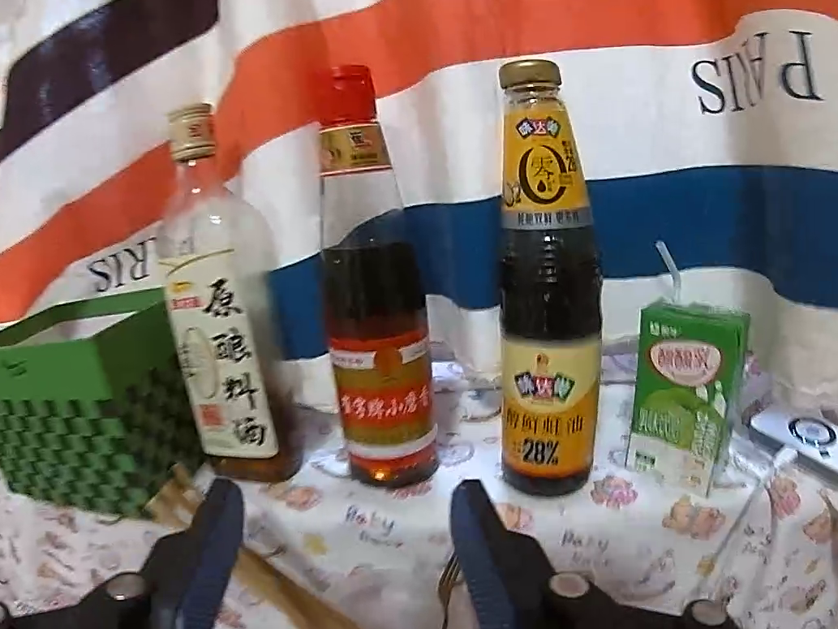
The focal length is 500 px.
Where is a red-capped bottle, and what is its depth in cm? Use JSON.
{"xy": [380, 333], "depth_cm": 27.8}
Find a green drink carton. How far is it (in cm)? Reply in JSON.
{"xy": [685, 398], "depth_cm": 24.0}
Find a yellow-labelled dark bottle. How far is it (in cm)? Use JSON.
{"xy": [551, 301], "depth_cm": 23.5}
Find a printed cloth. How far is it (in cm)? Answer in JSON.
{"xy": [636, 561], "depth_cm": 25.1}
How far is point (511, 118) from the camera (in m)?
0.220
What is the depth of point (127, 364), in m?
0.290
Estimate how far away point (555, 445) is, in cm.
25.9
